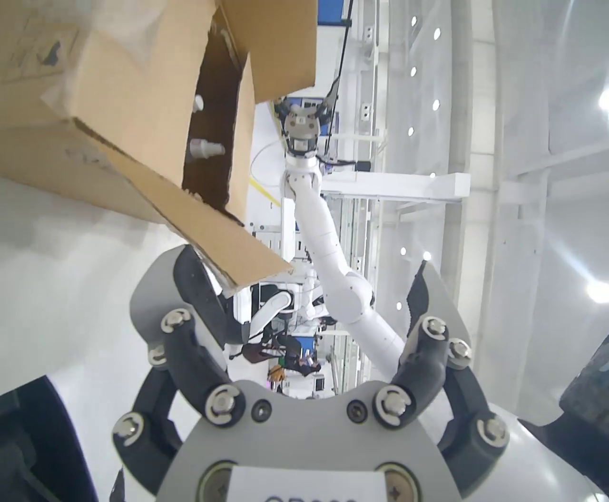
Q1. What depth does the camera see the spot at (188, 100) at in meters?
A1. 0.21 m

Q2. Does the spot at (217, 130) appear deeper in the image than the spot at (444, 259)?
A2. no

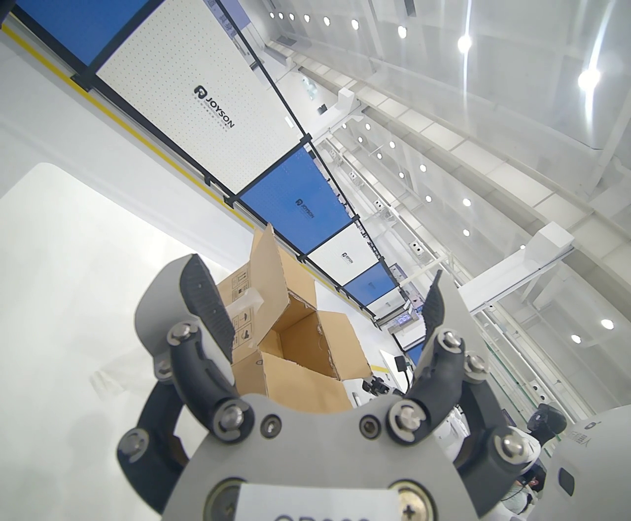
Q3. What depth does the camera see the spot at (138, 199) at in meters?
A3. 1.45 m

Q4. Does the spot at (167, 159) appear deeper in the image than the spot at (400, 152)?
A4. no

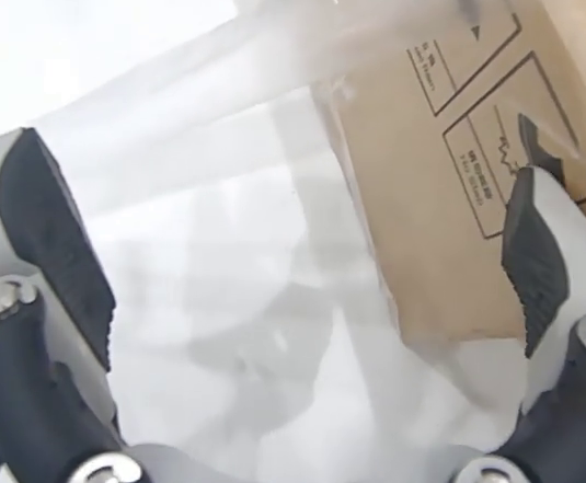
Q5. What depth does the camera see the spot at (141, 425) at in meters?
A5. 0.22 m

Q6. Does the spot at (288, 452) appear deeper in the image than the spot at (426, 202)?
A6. yes

